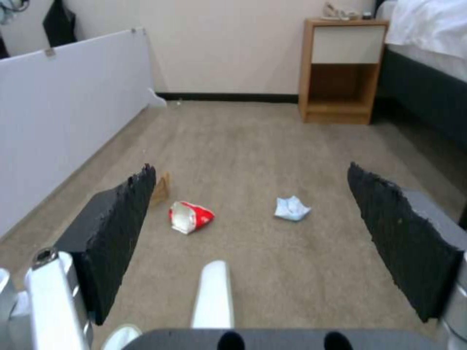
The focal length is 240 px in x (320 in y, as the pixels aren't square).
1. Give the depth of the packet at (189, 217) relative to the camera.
It's about 822 millimeters away.
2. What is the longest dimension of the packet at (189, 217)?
I'd say 144 millimeters.
